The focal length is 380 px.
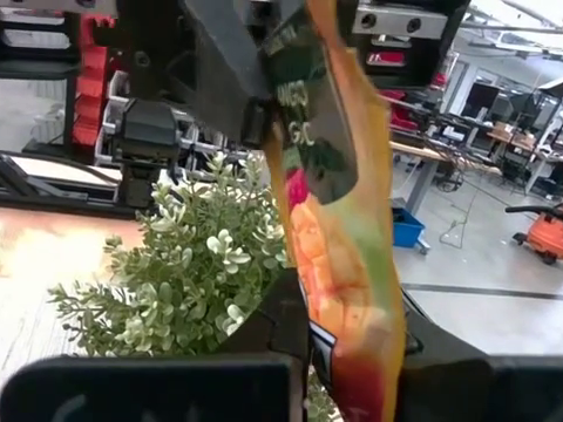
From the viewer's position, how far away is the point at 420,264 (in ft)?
8.805

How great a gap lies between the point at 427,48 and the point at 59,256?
0.447 m

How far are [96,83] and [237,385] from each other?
2.548 m

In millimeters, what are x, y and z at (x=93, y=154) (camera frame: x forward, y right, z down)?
(2282, -1132, -342)

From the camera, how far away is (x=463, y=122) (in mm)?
4636

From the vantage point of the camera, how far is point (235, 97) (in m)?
0.085

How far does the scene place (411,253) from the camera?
110.37 inches

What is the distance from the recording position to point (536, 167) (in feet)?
14.992

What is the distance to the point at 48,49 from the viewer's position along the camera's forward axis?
0.474 ft

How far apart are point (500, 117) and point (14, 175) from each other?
5161 millimetres

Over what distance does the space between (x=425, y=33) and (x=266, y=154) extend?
11.3cm

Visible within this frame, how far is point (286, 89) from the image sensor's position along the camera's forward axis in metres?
0.076

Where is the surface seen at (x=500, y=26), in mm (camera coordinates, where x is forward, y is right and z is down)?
(4470, 2591, -2186)

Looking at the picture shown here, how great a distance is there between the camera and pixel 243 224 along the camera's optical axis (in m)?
0.191

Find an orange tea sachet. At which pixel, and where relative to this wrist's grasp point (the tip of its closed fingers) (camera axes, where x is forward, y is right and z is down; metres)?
(341, 264), offset (-0.041, 0.000, -0.010)

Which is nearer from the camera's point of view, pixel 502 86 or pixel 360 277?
pixel 360 277

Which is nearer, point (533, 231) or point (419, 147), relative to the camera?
point (419, 147)

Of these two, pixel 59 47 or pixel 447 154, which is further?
pixel 447 154
